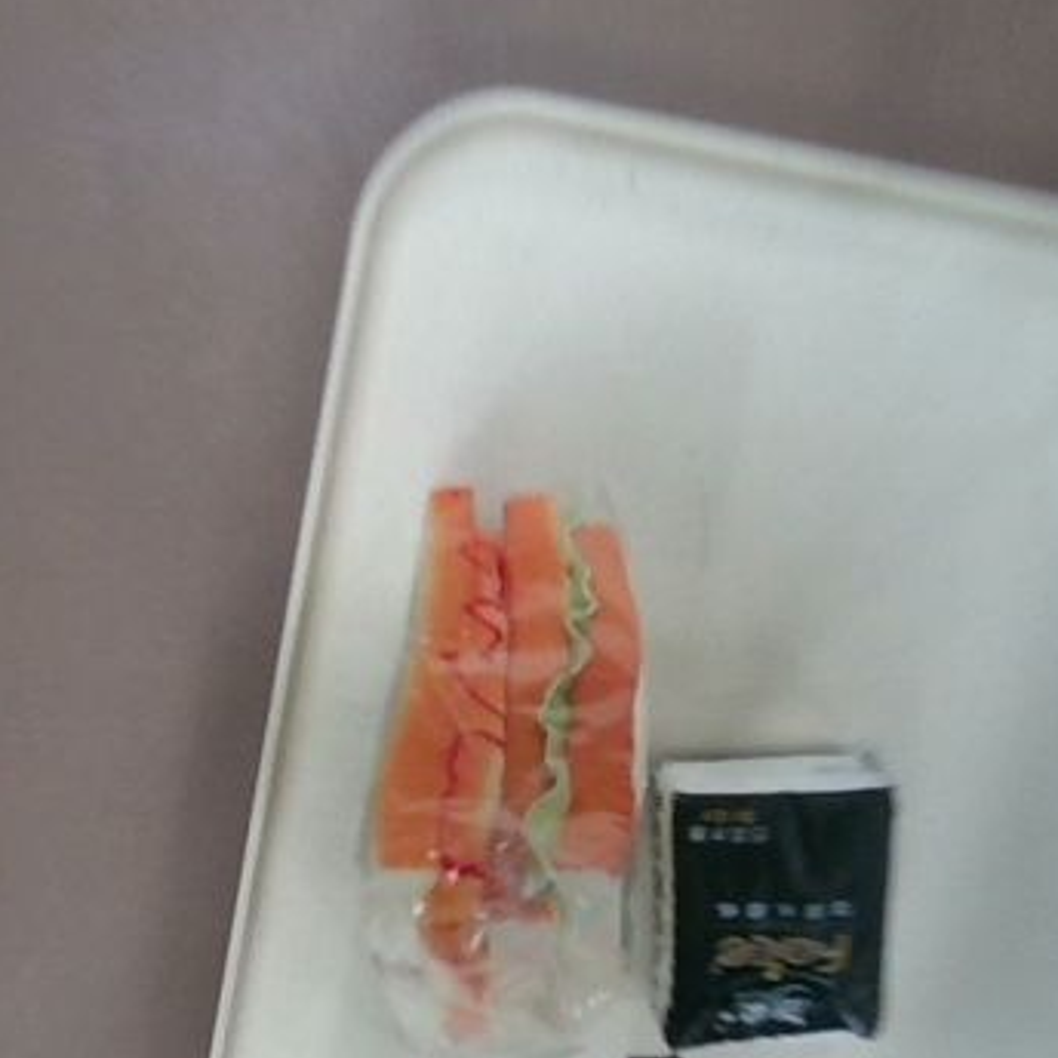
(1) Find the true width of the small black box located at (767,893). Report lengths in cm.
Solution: 5 centimetres
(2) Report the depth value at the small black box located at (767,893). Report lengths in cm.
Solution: 28 centimetres
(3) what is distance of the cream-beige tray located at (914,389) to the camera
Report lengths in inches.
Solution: 11 inches
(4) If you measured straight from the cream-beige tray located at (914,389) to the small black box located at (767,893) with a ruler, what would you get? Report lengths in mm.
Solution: 122 millimetres
